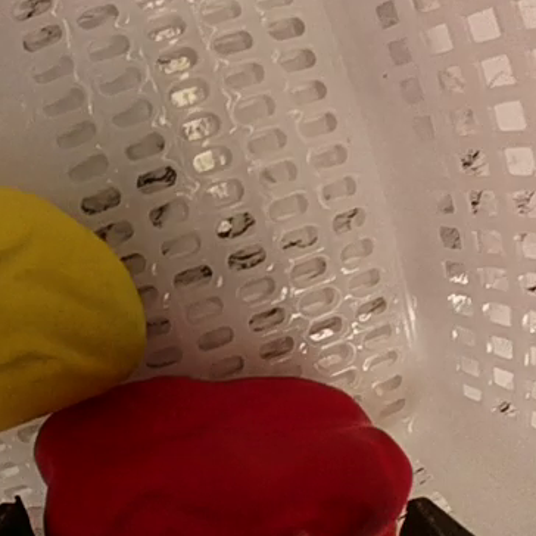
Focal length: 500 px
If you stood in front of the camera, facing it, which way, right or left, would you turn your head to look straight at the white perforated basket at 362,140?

left

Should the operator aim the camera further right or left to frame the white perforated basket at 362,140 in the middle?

right

